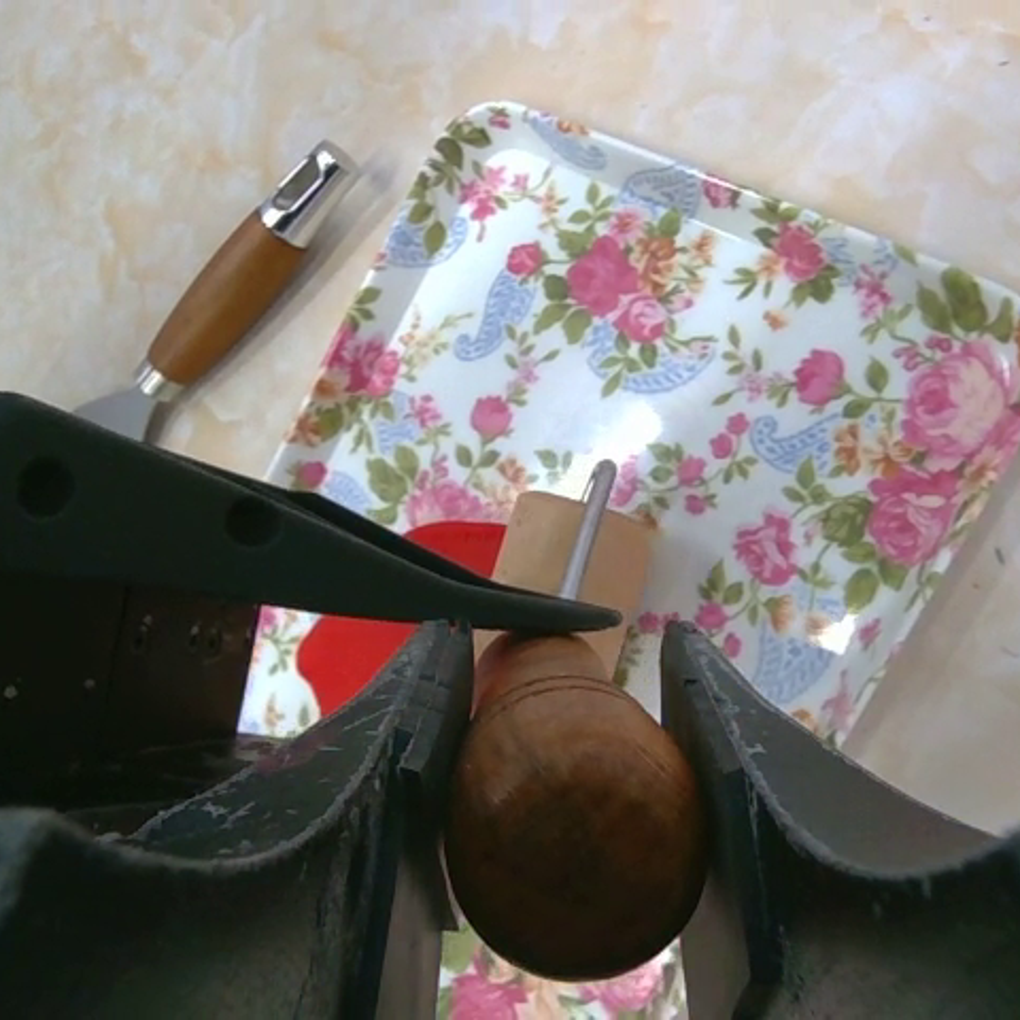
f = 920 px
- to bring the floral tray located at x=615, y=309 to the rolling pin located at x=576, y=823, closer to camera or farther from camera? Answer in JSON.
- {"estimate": "closer"}
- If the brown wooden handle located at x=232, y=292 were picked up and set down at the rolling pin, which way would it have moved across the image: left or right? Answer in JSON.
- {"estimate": "right"}
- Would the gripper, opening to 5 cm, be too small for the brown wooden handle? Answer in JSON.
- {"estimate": false}
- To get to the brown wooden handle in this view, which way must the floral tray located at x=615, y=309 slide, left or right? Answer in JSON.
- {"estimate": "left"}
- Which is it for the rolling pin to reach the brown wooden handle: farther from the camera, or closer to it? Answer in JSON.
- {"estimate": "farther"}
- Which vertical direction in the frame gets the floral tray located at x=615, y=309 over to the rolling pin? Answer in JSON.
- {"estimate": "down"}
